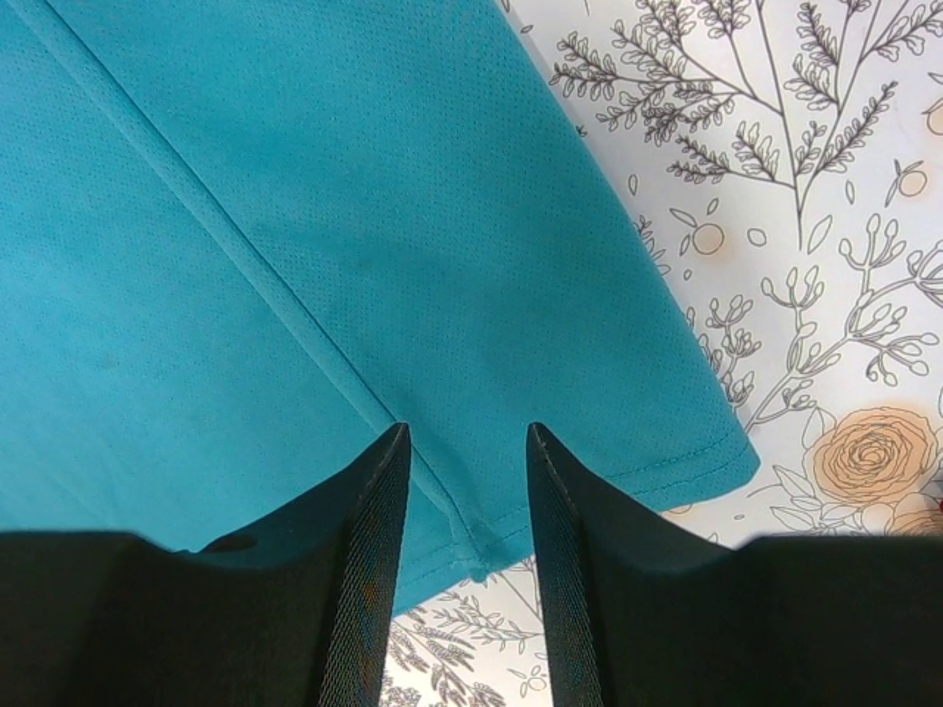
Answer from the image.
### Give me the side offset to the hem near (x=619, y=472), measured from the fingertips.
0.053 m right to line up with the hem near (x=619, y=472).

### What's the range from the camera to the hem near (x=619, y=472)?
0.201 m, roughly.

